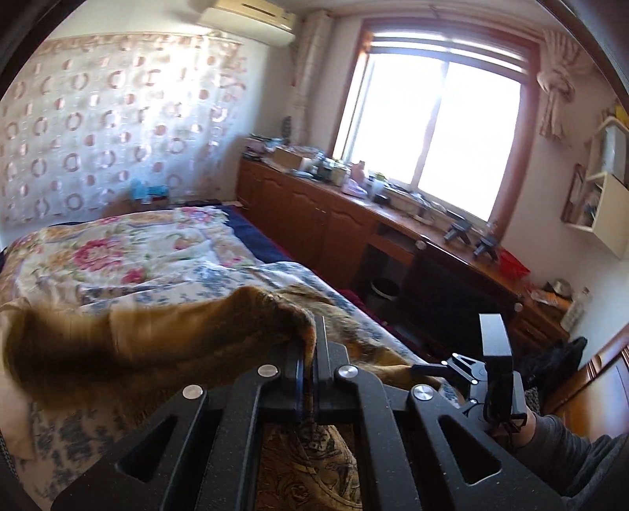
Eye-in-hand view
1. Locate the wooden cabinet run with one point.
<334, 220>
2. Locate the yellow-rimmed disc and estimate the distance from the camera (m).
I can't answer that: there isn't a yellow-rimmed disc in the photo.
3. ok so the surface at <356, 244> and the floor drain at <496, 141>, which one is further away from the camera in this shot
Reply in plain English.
The camera can't see the floor drain from here.
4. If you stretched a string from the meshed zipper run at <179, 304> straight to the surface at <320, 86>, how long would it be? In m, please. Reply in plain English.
This photo doesn't show any meshed zipper run.
